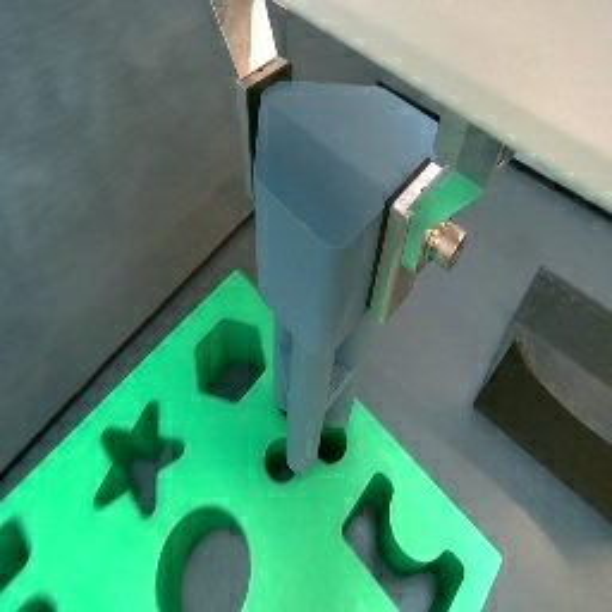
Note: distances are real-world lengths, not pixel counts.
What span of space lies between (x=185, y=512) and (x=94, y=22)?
0.286 meters

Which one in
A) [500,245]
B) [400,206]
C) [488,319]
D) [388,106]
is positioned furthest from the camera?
[500,245]

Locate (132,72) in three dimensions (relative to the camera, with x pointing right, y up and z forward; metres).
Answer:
(-0.138, 0.147, 0.309)

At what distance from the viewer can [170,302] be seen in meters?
0.343

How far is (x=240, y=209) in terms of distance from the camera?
1.248 ft

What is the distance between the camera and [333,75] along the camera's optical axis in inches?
17.50

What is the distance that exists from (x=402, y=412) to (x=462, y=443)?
0.047 m

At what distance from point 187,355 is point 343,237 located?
0.573ft

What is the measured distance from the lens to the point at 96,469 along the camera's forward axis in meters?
0.229

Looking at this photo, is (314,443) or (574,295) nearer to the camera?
(314,443)

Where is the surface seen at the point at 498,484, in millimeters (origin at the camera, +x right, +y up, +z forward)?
(145, -95, 269)

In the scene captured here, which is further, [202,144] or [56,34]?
[202,144]

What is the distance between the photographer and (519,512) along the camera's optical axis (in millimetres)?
260

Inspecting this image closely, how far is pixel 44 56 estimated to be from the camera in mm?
274

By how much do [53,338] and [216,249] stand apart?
0.491 ft

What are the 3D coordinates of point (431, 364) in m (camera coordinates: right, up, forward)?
(0.111, -0.035, 0.312)

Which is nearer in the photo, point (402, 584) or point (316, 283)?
point (316, 283)

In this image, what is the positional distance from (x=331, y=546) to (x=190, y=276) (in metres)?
0.228

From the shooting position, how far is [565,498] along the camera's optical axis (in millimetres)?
264

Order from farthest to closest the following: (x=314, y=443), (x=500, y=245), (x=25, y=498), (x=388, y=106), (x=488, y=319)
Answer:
(x=500, y=245)
(x=488, y=319)
(x=25, y=498)
(x=314, y=443)
(x=388, y=106)

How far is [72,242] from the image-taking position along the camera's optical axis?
0.941 feet

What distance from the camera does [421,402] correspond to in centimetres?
29.8

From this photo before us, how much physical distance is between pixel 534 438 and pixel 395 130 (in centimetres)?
21.8
